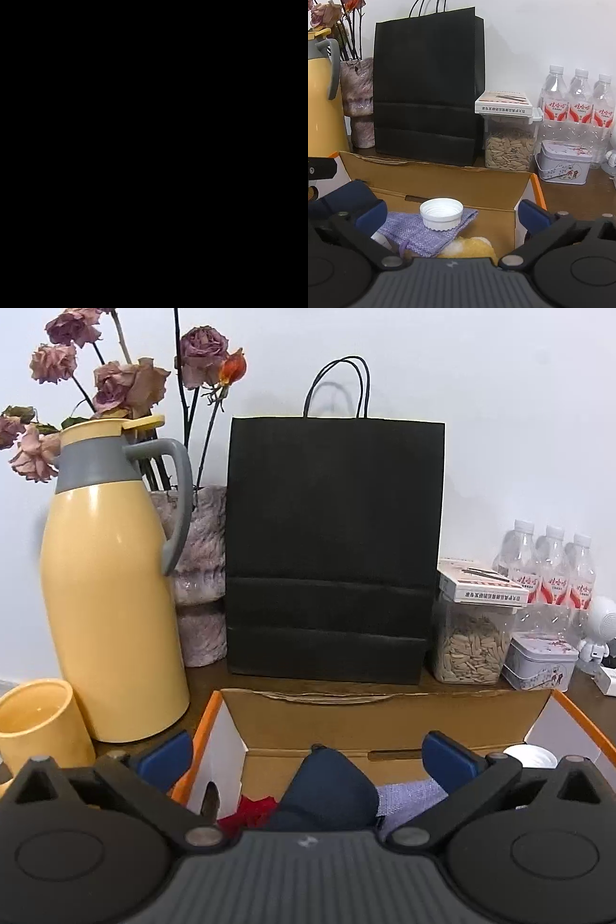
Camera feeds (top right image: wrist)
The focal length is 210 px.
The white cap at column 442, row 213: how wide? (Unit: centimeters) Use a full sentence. Side to side, the width of the white cap at column 442, row 213 is about 4 cm.
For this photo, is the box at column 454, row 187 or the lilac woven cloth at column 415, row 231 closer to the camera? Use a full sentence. Comparing the box at column 454, row 187 and the lilac woven cloth at column 415, row 231, the smaller distance from the camera belongs to the lilac woven cloth.
